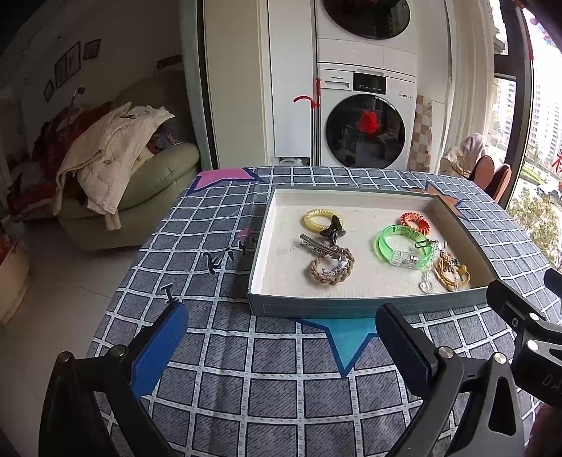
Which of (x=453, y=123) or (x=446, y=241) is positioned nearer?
(x=446, y=241)

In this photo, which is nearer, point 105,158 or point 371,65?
point 105,158

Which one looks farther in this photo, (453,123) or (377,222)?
(453,123)

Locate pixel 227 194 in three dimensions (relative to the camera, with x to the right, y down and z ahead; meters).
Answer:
(-0.101, -0.065, 0.418)

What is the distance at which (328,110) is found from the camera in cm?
112.8

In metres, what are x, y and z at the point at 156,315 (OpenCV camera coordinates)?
(-0.136, 0.093, 0.204)

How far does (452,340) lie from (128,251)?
1443 millimetres

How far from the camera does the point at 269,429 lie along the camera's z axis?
11.6 cm

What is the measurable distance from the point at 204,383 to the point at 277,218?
9.62 inches

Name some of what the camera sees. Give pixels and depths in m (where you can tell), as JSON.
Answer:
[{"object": "yellow coil hair tie", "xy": [316, 217]}, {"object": "green translucent bangle", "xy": [398, 242]}, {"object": "braided beige bracelet", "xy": [333, 266]}, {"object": "grey checked cloth", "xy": [278, 390], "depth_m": 0.143}, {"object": "clear bead chain", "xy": [427, 283]}, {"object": "orange coil tie", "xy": [415, 221]}]

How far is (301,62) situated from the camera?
1.007 metres

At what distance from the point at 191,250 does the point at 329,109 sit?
45.70 inches

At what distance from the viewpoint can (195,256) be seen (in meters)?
0.281

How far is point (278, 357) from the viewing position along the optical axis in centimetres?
16.8

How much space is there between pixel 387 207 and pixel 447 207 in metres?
0.108

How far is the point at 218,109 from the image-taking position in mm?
941

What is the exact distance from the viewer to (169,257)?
0.922 ft

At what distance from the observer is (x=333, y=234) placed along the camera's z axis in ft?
0.907
